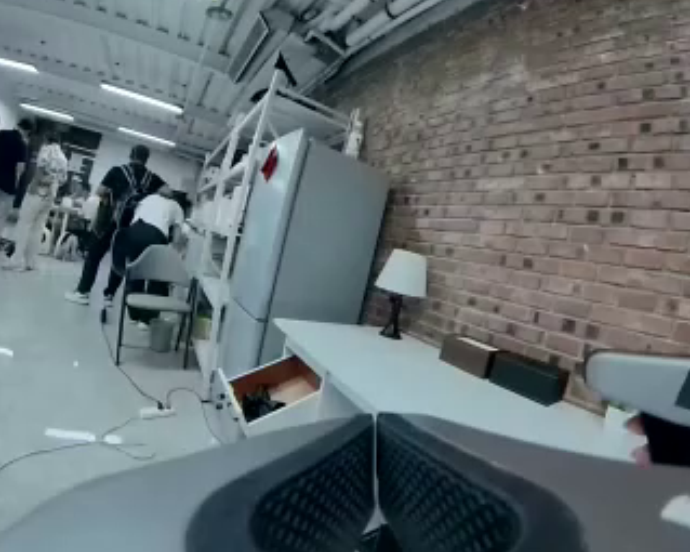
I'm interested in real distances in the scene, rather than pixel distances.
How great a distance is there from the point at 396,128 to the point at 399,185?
1.282 feet

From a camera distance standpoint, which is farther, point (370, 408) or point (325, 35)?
point (325, 35)

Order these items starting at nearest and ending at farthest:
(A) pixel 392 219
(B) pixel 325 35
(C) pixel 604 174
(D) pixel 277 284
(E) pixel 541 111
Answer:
(C) pixel 604 174 → (E) pixel 541 111 → (D) pixel 277 284 → (A) pixel 392 219 → (B) pixel 325 35

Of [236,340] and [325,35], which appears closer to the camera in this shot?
[236,340]

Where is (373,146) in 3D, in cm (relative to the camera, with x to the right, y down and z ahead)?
(17.0, -82.9, 198.0)

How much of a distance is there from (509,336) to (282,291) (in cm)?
94.1

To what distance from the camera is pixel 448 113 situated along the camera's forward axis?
1460 mm

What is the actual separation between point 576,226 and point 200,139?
17.989 feet

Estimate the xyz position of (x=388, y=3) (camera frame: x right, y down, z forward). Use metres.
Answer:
(0.232, -1.691, 1.638)

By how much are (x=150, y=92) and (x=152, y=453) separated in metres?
4.90

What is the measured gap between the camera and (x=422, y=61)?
1.70m

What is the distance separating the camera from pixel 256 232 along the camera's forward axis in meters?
1.56

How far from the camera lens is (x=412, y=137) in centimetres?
166.7

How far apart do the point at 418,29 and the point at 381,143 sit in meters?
0.86

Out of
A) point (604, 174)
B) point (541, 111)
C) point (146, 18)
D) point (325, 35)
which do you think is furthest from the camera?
point (146, 18)

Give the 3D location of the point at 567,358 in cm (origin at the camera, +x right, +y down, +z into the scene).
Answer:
(68.6, 26.7, 86.9)

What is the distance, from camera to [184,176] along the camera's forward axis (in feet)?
16.37

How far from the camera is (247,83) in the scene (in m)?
3.28

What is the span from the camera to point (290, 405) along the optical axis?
955 mm

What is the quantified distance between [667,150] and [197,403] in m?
2.44

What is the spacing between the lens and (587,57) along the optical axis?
0.88 metres

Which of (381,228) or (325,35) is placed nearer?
(381,228)

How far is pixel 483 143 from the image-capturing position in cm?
125.4
